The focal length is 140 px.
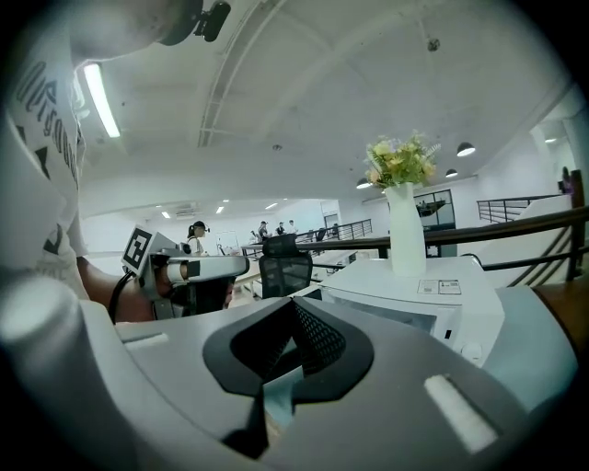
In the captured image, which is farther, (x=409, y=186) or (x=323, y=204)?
(x=323, y=204)

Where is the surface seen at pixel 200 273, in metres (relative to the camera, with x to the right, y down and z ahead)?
(-0.111, 0.046, 0.141)

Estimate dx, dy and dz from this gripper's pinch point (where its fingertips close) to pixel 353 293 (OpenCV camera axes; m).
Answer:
(0.157, 0.100, 0.219)

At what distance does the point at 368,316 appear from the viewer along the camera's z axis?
0.073 metres

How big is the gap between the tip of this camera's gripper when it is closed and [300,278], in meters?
0.880

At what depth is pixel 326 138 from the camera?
3060 mm

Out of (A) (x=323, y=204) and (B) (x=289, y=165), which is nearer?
(B) (x=289, y=165)

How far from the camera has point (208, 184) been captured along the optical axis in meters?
2.909

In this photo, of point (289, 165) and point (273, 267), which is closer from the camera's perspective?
point (273, 267)

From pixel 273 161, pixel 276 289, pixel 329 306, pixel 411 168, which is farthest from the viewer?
pixel 273 161

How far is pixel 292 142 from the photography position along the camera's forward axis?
3095 millimetres

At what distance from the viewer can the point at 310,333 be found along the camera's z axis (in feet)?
0.274

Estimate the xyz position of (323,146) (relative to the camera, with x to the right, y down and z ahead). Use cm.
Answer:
(75.8, -234.5, 335.1)

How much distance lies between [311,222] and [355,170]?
8.178 feet

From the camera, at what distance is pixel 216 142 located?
255.7 cm

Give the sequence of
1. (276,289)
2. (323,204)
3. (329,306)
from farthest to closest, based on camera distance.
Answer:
1. (323,204)
2. (276,289)
3. (329,306)

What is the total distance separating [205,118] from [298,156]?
250.0cm

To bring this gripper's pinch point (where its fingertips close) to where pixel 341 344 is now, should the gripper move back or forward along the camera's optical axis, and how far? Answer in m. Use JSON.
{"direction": "back", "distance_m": 0.048}

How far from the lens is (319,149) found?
345.5 centimetres

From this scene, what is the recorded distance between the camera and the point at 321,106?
7.087 feet

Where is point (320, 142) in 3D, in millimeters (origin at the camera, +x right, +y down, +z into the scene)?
(656, -2367, 3183)

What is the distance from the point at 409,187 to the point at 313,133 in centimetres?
347.3

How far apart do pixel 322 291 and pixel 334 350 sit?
0.351 metres

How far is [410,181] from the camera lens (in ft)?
0.903

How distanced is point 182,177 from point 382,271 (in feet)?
12.664

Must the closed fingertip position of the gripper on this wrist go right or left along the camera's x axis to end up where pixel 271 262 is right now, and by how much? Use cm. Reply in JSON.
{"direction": "left", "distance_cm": 19.2}

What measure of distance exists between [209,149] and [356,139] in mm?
3660
